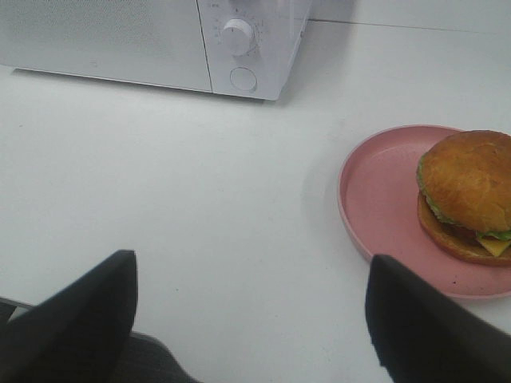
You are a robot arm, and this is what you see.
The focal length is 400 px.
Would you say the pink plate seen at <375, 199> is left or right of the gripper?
right
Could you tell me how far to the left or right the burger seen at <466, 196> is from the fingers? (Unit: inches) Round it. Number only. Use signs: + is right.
+7
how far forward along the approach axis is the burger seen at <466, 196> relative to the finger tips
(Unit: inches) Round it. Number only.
7
